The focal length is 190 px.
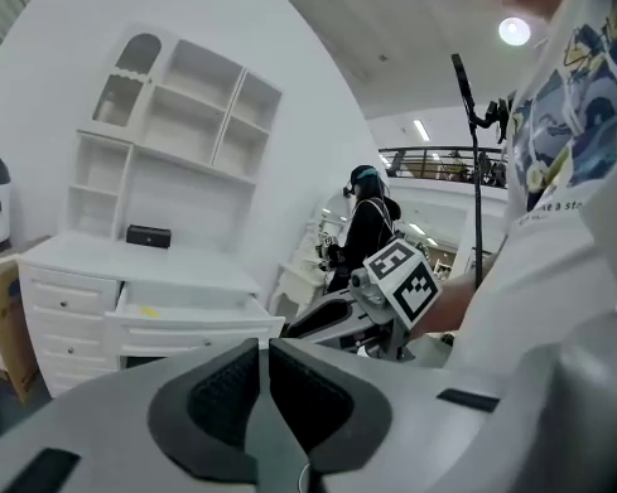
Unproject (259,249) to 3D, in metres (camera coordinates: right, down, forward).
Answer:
(-0.372, 0.020, 1.413)

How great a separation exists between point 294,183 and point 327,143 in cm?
52.3

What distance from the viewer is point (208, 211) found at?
3.565ft

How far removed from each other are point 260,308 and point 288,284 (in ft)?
2.412

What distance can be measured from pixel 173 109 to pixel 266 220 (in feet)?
3.152

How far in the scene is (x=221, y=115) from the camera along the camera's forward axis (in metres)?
0.832

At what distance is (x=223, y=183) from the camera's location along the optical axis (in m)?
1.105

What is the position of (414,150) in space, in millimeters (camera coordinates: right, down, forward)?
(2696, -2328, 4307)

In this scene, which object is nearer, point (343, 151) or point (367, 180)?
point (367, 180)

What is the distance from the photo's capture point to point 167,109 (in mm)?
742

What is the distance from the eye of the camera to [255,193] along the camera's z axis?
106.0cm

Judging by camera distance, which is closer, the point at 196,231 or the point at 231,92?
the point at 231,92

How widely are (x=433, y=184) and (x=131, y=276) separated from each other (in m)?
4.796

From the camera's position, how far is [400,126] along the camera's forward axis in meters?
4.566

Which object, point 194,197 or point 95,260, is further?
point 194,197

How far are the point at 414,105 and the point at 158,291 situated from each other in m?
5.833

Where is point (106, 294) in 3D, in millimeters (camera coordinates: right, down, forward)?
(-659, 167, 407)

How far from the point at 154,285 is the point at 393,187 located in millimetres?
4928

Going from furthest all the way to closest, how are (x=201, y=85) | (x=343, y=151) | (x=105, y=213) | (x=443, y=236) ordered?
(x=443, y=236), (x=343, y=151), (x=201, y=85), (x=105, y=213)

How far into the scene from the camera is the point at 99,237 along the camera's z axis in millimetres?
591

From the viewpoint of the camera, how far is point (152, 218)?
86.2 cm

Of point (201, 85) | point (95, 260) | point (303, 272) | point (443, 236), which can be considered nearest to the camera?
point (95, 260)

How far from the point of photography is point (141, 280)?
49.3cm
